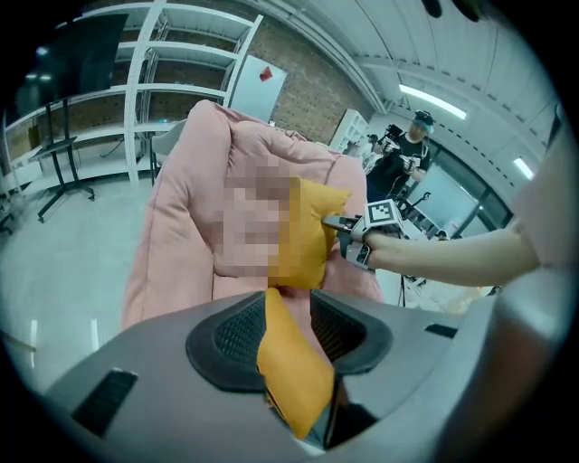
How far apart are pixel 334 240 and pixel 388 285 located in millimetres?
1567

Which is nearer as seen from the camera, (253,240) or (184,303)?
(184,303)

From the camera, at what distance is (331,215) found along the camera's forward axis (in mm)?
394

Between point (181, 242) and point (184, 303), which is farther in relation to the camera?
point (181, 242)

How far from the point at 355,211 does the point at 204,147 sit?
0.494 metres

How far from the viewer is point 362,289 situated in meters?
0.345

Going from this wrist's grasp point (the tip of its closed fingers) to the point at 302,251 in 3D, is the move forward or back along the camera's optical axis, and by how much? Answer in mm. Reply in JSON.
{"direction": "forward", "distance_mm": 272}

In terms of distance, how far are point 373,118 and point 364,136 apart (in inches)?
27.32

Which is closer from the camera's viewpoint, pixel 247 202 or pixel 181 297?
pixel 181 297

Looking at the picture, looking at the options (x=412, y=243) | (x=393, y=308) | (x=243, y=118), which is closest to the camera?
(x=393, y=308)

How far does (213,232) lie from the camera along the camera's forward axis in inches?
14.44

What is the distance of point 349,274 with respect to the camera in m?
0.385

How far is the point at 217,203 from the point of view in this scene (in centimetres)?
35.2

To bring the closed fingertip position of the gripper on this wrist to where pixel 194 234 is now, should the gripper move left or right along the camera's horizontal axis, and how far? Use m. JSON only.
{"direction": "left", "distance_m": 0.226}

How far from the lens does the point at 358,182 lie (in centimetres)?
46.1

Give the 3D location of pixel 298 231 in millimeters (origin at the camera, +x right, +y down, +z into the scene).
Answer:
(34, 12, 385)

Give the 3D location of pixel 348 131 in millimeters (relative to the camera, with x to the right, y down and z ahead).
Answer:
(1424, -2199, 2600)

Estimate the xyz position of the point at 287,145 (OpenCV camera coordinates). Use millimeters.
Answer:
(1, -256, 388)

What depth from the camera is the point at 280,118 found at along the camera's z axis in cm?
199.6

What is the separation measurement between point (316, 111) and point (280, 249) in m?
3.002

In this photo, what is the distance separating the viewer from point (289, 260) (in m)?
0.387

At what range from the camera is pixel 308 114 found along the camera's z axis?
2169 millimetres

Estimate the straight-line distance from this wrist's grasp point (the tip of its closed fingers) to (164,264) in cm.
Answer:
24.2

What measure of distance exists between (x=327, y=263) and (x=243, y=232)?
0.296m

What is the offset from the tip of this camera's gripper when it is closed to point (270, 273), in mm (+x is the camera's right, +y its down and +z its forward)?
(-60, 93, 301)

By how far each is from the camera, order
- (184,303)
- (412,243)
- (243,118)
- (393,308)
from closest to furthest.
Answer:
1. (393,308)
2. (184,303)
3. (412,243)
4. (243,118)

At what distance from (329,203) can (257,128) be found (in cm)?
31.2
